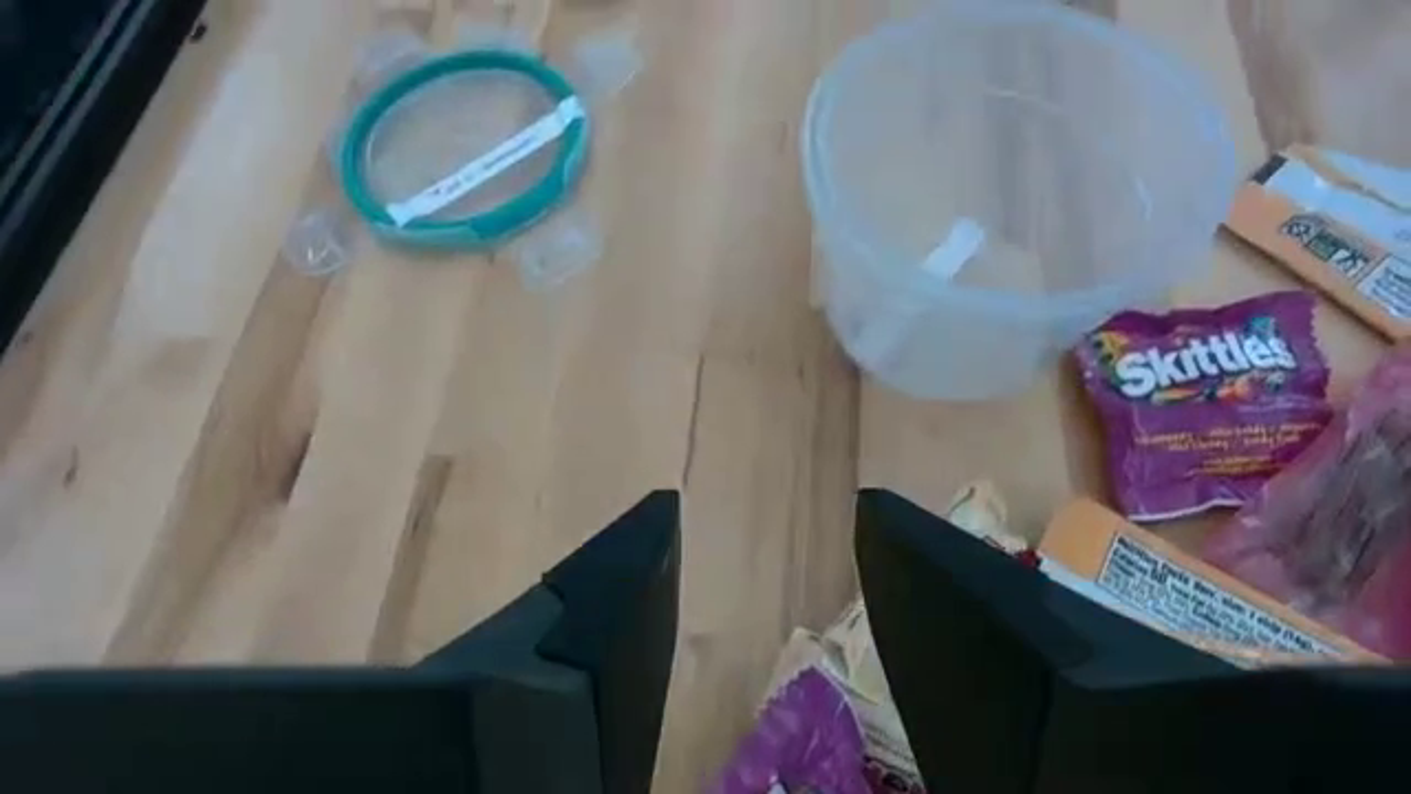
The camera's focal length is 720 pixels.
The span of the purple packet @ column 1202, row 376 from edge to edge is 3.0 in.
